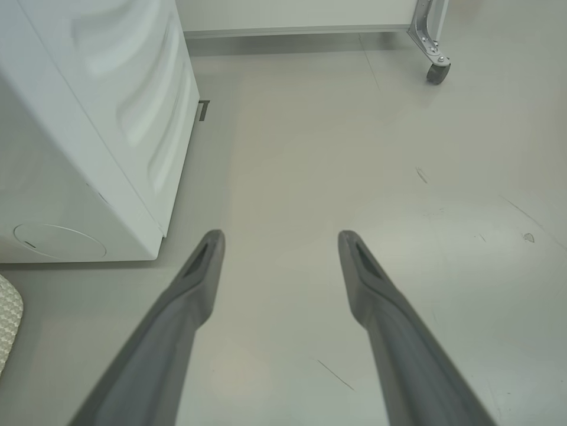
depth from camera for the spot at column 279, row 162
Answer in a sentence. The spot at column 279, row 162 is at a depth of 61.3 centimeters.
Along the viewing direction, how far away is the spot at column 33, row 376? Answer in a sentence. The range from the camera to the spot at column 33, row 376 is 34.6 centimeters.
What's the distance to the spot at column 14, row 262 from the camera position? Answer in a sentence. The camera's distance to the spot at column 14, row 262 comes out to 40.9 centimeters.
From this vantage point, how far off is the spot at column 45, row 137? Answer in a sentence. From the lens, the spot at column 45, row 137 is about 24.2 centimeters away.
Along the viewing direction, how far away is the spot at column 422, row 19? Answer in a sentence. The image puts the spot at column 422, row 19 at a depth of 85.7 centimeters.
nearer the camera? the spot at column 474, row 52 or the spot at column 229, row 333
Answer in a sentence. Of the spot at column 474, row 52 and the spot at column 229, row 333, the one in front from the camera's view is the spot at column 229, row 333.
